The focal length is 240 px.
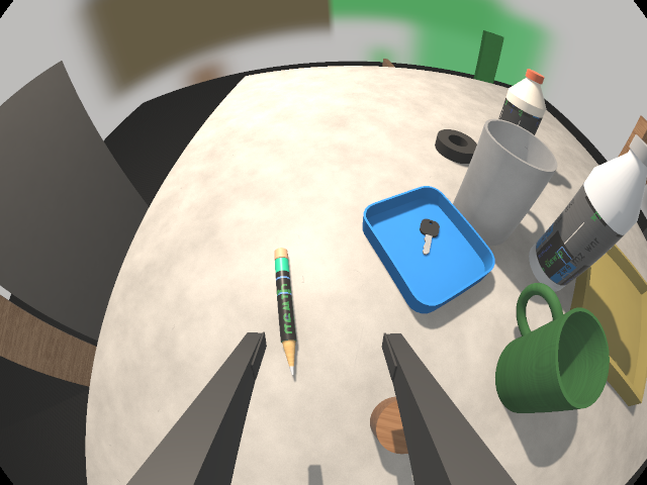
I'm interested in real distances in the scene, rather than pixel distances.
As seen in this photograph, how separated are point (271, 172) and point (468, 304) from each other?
0.279 metres

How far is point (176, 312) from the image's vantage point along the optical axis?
207mm

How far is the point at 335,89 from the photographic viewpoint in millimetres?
473

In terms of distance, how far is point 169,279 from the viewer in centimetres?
22.8

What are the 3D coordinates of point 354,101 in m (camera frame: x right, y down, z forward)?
(0.061, -0.280, 0.428)

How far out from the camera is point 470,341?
17.4 centimetres

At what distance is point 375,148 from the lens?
0.329 metres

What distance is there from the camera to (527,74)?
21.0cm

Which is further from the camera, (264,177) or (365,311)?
(264,177)

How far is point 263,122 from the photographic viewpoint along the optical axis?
0.399 metres

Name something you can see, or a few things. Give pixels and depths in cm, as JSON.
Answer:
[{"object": "bottle", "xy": [583, 219], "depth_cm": 12.5}, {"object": "cylinder", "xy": [388, 426], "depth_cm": 11.8}, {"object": "mug", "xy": [537, 360], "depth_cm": 10.7}, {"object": "key", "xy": [429, 232], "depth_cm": 23.3}, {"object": "marker", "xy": [285, 305], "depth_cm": 19.4}, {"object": "tray", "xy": [406, 247], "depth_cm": 22.9}]

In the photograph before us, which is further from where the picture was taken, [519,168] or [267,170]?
[267,170]

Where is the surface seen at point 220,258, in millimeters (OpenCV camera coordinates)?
(-107, 16, 240)

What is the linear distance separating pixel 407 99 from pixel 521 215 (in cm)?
37.1

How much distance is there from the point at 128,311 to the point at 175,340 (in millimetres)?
81

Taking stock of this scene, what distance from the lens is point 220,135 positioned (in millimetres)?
389

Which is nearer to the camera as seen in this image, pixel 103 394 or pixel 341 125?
pixel 103 394

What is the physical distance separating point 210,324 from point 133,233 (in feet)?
3.876
